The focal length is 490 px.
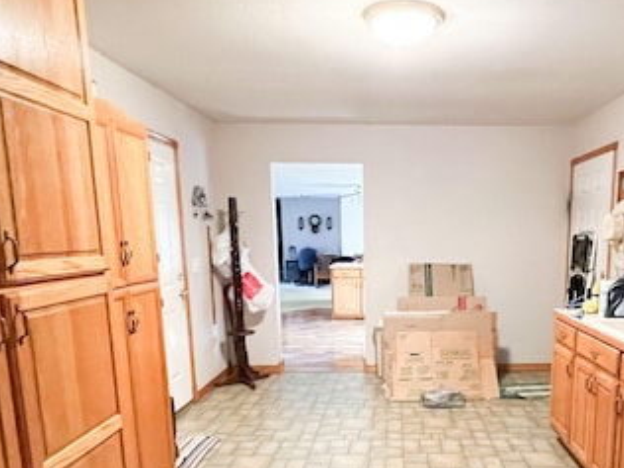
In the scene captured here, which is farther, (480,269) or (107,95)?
(480,269)

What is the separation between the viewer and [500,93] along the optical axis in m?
3.64

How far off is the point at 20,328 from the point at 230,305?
349 centimetres

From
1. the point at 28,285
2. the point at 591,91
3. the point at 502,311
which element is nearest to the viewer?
the point at 28,285

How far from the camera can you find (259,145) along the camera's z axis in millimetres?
5071

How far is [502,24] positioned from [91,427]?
250 cm

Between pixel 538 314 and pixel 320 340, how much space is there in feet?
9.47

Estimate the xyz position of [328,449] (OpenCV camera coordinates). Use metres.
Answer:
(0.12, 1.44, 3.11)

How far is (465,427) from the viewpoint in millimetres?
3259

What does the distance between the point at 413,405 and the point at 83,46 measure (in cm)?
315

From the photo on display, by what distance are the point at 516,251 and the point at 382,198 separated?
143cm

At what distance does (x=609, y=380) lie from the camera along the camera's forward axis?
2112 mm

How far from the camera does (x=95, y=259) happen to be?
1.92 metres

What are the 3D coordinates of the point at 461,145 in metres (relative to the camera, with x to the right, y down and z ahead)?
(1.47, -0.82, 4.73)

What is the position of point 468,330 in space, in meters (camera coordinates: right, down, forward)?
(1.42, 0.87, 4.12)

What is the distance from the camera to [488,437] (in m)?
3.06

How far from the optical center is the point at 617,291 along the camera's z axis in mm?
2709

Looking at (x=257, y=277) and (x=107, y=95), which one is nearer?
(x=107, y=95)

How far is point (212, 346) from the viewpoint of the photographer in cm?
477

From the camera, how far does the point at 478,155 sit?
4.69 m

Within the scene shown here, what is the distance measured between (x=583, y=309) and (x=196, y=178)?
338 centimetres

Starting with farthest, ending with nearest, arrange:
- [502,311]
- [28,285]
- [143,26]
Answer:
[502,311]
[143,26]
[28,285]

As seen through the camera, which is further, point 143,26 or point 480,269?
point 480,269
